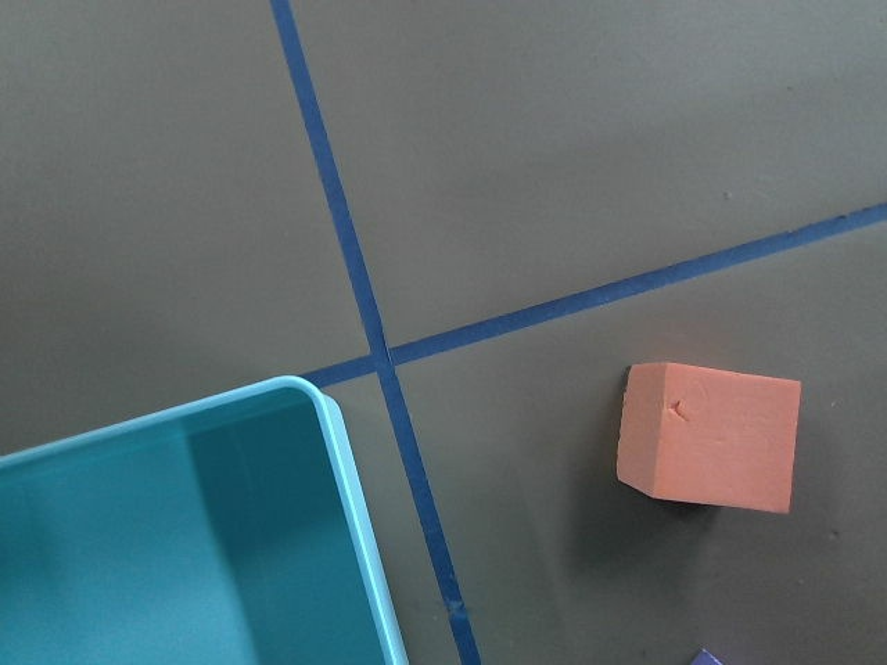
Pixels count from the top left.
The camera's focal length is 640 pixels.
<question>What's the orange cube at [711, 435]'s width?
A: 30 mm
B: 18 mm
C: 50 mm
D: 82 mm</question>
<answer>D</answer>
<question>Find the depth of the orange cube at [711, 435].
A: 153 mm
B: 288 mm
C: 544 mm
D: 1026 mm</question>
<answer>B</answer>
